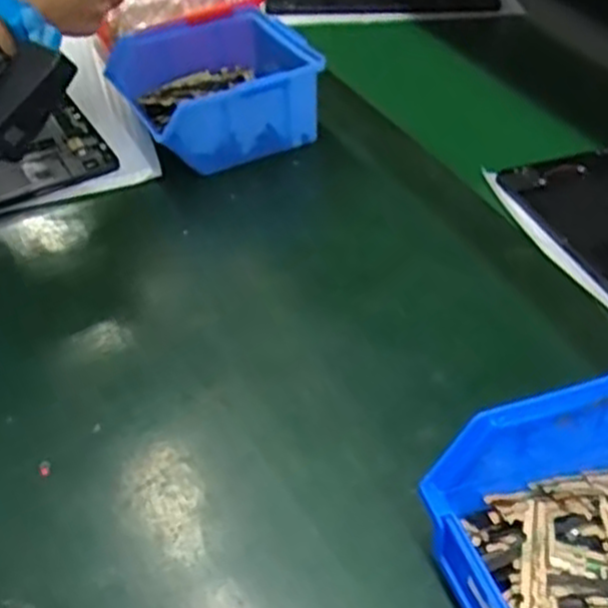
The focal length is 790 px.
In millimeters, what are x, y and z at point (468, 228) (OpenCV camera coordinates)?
(109, -50, 528)

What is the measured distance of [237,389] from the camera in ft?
1.399

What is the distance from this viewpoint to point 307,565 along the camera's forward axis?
0.343 m

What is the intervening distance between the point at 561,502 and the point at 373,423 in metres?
0.102

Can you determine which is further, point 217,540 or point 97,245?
point 97,245

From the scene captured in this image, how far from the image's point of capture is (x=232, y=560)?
1.141ft

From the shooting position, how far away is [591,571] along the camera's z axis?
12.52 inches

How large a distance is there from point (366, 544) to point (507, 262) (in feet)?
0.738

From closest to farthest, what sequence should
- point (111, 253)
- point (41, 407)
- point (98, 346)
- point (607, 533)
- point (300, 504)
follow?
point (607, 533)
point (300, 504)
point (41, 407)
point (98, 346)
point (111, 253)

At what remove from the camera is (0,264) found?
0.519 metres

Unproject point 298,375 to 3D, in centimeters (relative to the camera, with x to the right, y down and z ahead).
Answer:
(-0.3, 4.0, 43.9)

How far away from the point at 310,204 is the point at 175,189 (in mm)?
97

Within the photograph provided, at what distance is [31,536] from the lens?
35.5 cm

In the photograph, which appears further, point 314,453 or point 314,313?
point 314,313

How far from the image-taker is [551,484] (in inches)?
13.44

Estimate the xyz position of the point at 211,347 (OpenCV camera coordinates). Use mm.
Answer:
(-53, 25, 452)

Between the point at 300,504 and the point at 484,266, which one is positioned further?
the point at 484,266

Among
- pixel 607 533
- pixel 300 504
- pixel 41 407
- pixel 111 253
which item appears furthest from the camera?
pixel 111 253

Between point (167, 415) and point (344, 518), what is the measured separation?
11.3 centimetres

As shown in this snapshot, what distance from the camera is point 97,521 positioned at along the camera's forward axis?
0.367 meters

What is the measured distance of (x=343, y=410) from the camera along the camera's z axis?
1.353 feet

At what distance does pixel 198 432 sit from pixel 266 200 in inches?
8.76

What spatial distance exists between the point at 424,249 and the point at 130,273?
19.4 centimetres
